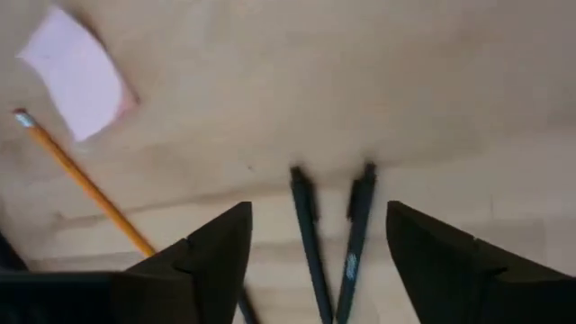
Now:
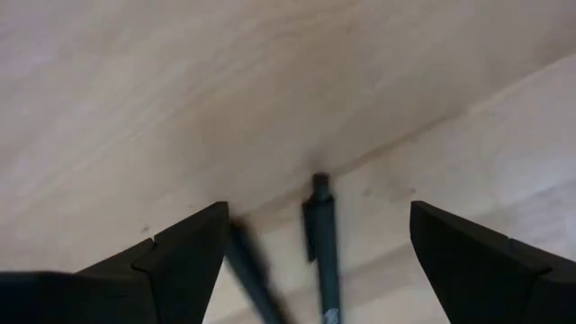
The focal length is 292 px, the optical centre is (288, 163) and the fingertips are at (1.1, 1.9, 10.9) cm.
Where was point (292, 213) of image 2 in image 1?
[345, 183]
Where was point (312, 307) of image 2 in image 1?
[340, 253]
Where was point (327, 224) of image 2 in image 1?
[366, 198]
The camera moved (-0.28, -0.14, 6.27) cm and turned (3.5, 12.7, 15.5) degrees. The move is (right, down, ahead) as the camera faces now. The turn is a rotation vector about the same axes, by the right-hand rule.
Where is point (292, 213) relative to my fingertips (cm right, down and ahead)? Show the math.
In image 1: (345, 183)
Lens distortion: small
With the camera's turn undone = (345, 183) rotated by (-3.5, -12.7, -15.5) degrees = (286, 193)
Shift in y = 193 − 213 = -20 px
Pixels from centre = 193 − 163 = 30 px
Depth = (focal length × move down − pixels from centre × move ahead) / shift = (292 × (-0.14) − 30 × 6.27) / (-20) = (-40.88 − 188.1) / (-20) = -228.98 / (-20) = 11.4 cm
Right of the camera = (x − centre x) × depth / focal length = (292 − 288) × 11.4 / 292 = 0.2 cm
Down from the camera = (y − centre y) × depth / focal length = (213 − 163) × 11.4 / 292 = 2.0 cm
From the fingertips = (right, down, depth) − fingertips = (0.2, 2.0, 11.4) − (1.1, 1.9, 10.9) = (-0.9, 0.1, 0.5) cm
Between the fingers? yes
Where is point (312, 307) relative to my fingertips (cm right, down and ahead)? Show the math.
In image 1: (340, 253)
Lens distortion: small
With the camera's turn undone = (340, 253) rotated by (-3.5, -12.7, -15.5) degrees = (300, 262)
Shift in y = 262 − 307 = -45 px
Pixels from centre = 262 − 163 = 99 px
Depth = (focal length × move down − pixels from centre × move ahead) / shift = (292 × (-0.14) − 99 × 6.27) / (-45) = (-40.88 − 620.73) / (-45) = -661.61 / (-45) = 14.7 cm
Right of the camera = (x − centre x) × depth / focal length = (312 − 288) × 14.7 / 292 = 1.2 cm
Down from the camera = (y − centre y) × depth / focal length = (307 − 163) × 14.7 / 292 = 7.2 cm
From the fingertips = (right, down, depth) − fingertips = (1.2, 7.2, 14.7) − (1.1, 1.9, 10.9) = (0.1, 5.3, 3.8) cm
Between the fingers? no
